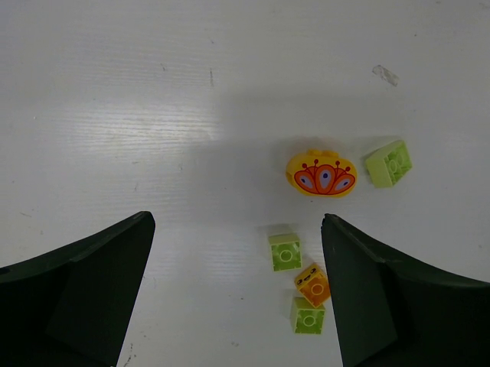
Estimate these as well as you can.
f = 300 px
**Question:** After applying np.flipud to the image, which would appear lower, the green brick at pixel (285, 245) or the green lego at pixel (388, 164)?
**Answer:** the green lego

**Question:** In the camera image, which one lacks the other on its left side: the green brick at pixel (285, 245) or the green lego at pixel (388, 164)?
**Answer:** the green brick

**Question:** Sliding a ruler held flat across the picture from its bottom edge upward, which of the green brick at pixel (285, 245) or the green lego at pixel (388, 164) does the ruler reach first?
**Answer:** the green brick

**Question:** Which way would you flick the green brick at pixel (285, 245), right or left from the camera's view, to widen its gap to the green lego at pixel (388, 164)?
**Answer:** left

